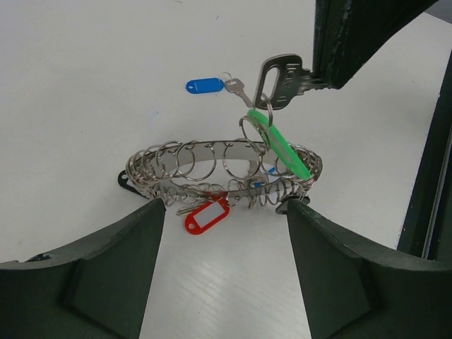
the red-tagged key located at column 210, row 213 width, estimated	2.2 centimeters
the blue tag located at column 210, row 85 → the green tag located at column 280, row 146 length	24.0 centimeters
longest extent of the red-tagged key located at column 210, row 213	4.9 centimeters
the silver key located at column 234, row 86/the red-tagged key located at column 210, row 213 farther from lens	the silver key
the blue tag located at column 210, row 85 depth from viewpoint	35.1 centimeters
